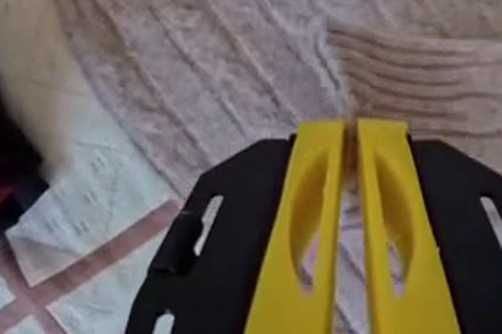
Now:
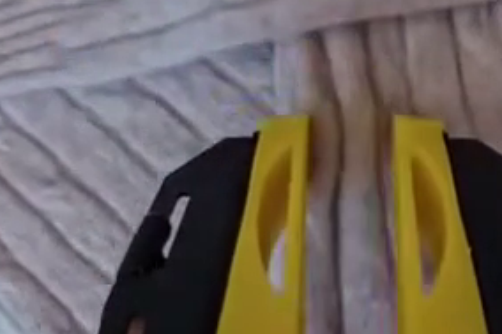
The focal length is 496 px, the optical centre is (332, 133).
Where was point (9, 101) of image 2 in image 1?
hidden
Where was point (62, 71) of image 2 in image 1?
hidden
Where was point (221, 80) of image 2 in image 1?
out of view
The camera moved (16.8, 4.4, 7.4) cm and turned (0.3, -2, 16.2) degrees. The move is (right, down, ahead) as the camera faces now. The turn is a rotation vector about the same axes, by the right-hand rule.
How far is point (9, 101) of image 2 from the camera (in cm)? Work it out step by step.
Match in image 1: hidden, so can't triangulate
Depth by eye ≈ 17.7 cm
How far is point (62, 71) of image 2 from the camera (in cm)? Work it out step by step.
Match in image 1: hidden, so can't triangulate
Depth by eye ≈ 17.5 cm
